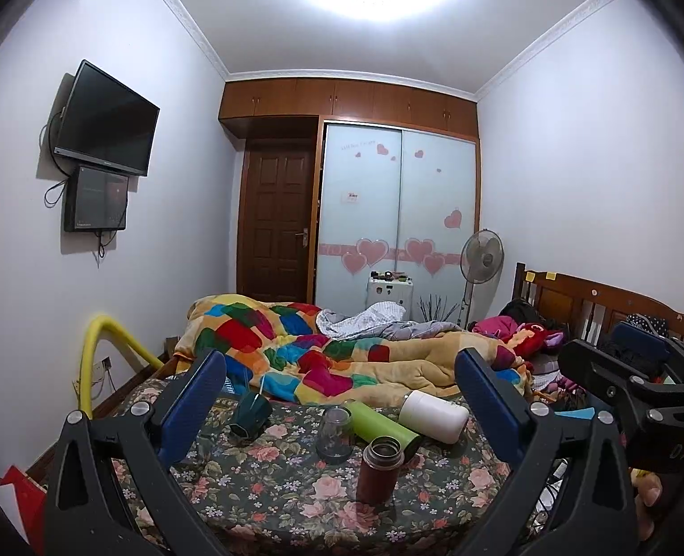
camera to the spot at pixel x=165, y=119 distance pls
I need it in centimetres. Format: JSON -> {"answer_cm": 135.5}
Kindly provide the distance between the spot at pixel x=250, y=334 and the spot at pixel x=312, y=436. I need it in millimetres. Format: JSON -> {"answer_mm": 585}
